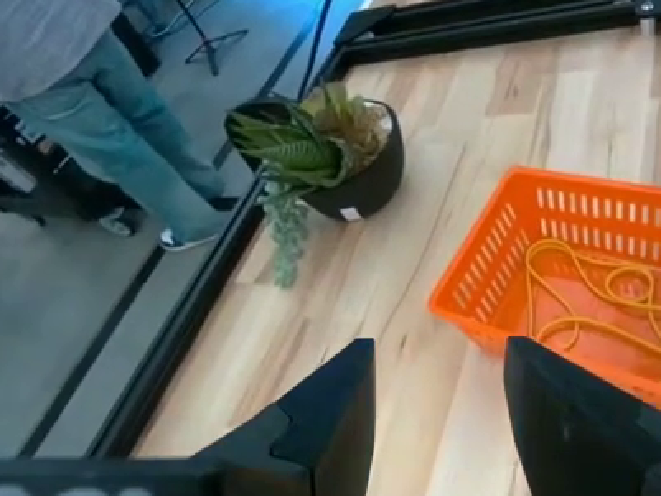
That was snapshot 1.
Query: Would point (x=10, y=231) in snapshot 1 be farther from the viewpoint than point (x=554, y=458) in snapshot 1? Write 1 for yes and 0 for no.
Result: 1
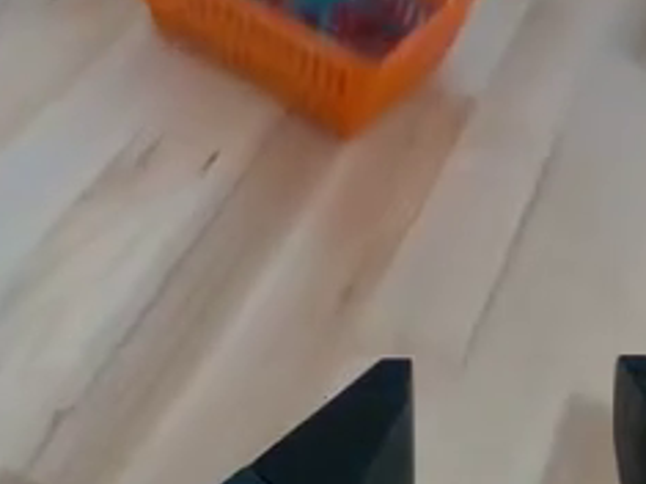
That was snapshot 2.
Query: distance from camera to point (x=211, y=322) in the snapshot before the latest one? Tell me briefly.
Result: About 45.1 centimeters from the camera.
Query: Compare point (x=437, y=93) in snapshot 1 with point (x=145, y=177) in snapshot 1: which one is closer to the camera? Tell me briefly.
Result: Point (x=437, y=93) in snapshot 1, by the look of it.
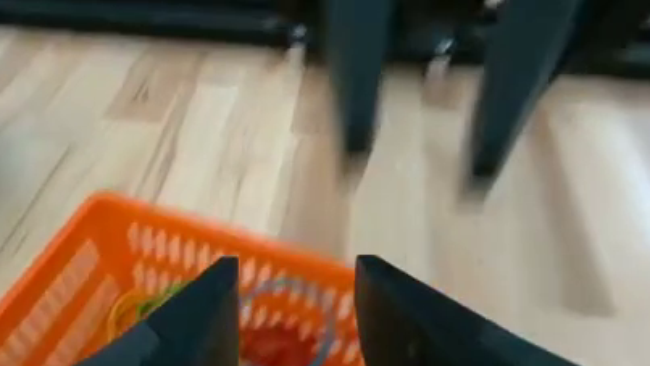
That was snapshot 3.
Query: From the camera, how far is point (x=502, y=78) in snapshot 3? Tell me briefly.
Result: Estimated at 8.2 centimeters.
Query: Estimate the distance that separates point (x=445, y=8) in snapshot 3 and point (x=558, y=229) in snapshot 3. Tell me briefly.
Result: About 19.9 centimeters.
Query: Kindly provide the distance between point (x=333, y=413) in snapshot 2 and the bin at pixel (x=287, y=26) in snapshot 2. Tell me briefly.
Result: They're about 32.2 centimeters apart.
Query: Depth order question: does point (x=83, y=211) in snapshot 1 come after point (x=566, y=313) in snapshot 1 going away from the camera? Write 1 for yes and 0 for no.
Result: 1
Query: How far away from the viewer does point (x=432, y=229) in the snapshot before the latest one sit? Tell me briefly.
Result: Somewhere near 39.4 centimeters.
